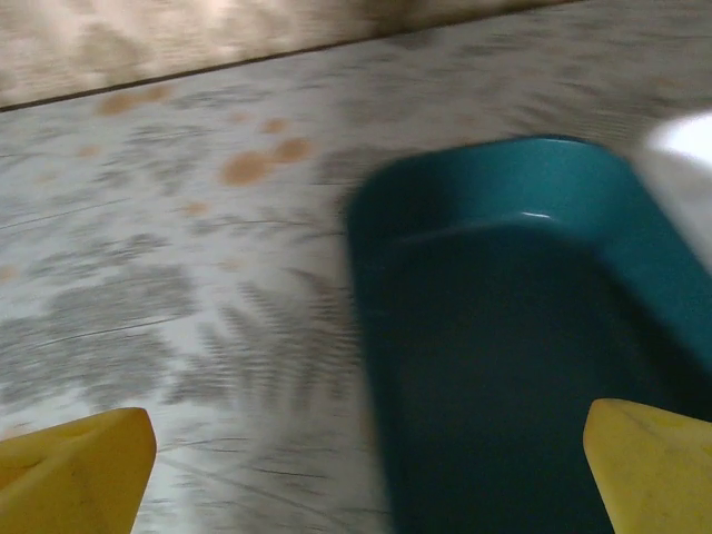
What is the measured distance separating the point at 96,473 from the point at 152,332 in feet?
0.720

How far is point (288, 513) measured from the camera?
214 mm

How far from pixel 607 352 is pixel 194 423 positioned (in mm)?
236

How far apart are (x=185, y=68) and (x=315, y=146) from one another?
0.202 m

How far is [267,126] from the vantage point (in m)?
0.382

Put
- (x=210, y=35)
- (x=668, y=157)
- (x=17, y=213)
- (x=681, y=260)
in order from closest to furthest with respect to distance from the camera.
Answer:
(x=681, y=260) < (x=668, y=157) < (x=17, y=213) < (x=210, y=35)

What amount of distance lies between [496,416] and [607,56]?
0.353 metres

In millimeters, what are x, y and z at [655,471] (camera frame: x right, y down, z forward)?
(50, 34, 72)

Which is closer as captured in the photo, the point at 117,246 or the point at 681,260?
the point at 681,260

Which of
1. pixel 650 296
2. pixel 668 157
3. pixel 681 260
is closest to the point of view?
pixel 681 260

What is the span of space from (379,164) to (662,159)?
0.208m

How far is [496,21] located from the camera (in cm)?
44.0

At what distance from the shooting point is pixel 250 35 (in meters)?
0.434

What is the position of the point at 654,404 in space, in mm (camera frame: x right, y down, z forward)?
(152, 70, 221)

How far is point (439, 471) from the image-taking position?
21.5 cm

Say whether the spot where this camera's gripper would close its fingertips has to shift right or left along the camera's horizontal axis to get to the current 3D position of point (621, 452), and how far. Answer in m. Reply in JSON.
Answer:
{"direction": "right", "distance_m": 0.048}

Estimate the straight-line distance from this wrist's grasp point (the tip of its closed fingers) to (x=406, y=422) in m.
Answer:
0.145

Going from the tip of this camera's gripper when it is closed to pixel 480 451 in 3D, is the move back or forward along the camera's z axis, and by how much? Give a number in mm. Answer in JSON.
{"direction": "forward", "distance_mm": 125}

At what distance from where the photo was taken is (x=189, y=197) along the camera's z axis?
343 mm

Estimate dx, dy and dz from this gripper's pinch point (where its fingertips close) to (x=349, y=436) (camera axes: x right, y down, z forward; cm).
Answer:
(-0.7, 5.6, 13.8)

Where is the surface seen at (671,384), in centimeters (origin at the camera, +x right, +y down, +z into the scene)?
(15.9, 5.9, 21.8)

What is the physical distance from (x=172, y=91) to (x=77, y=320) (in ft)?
0.823

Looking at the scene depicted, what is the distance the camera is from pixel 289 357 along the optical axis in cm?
25.9

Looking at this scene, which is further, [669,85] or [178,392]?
[669,85]

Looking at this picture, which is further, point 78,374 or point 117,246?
point 117,246

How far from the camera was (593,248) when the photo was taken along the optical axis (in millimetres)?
270

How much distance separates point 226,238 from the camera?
315 mm
